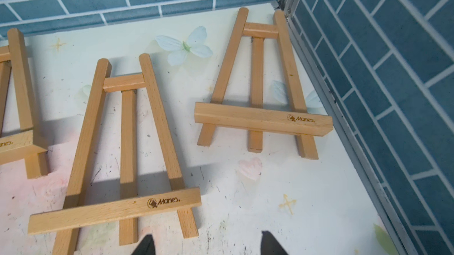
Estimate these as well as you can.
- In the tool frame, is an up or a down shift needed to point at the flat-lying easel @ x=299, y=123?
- down
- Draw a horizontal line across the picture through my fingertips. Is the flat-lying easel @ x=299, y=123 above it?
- yes
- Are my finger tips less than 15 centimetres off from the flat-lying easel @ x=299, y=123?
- no
